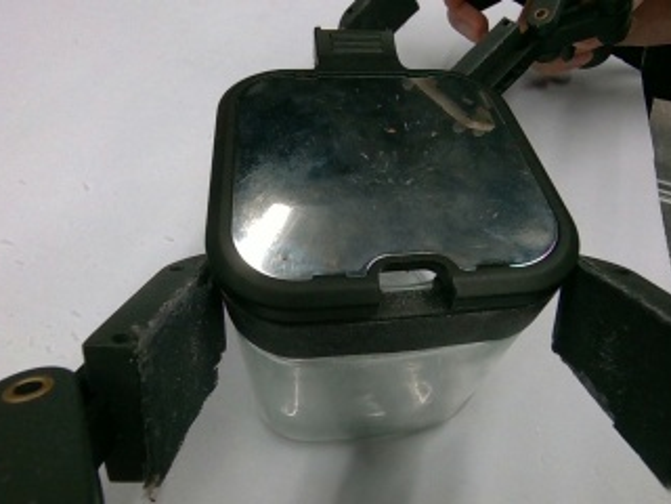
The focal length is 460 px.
(1) Tell me how far into the scene the black lid at pixel (388,183) sits, measured from the camera.
Solution: 8.3 centimetres
(2) Tell me how far into the scene point (518,481) sits, measured from the camera.
Solution: 14.3 centimetres
(3) Tell me how far into the scene point (533,286) sits, measured from the camera.
Solution: 7.2 centimetres
(4) Tell me how far into the scene point (449,55) sits, measured from the camera.
Solution: 29.4 centimetres
(5) Tell me how far into the scene point (552,313) sits, measured from the camera.
Solution: 18.0 centimetres
